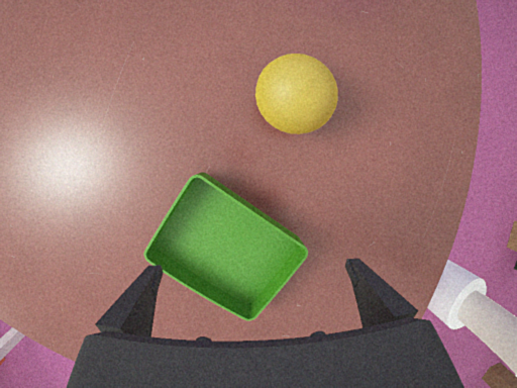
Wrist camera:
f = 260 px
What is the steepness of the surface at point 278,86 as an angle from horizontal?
36 deg

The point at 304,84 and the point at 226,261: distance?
176 millimetres

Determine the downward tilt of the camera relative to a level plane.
80 deg

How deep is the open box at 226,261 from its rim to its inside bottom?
28 millimetres

